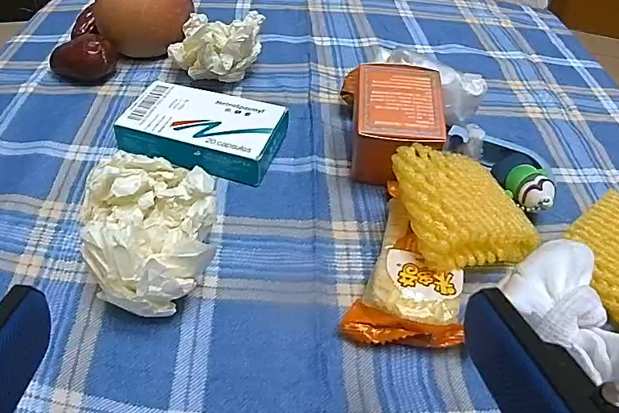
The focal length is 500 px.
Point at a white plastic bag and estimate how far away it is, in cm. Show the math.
Location: (148, 212)
Opposite edges: (81, 226), (213, 245)
Apparent size = sqrt((213 - 81)^2 + (245 - 226)^2) = 133 px
True size ≈ 5.3 cm
Distance from the camera = focal length * true size / apparent size = 500 * 5.3 / 133 = 19.9 cm
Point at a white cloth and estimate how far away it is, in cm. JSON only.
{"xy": [550, 289], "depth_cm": 16.4}
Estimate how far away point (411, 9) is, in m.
0.45
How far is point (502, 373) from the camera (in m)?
0.09
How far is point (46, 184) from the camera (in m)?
0.26
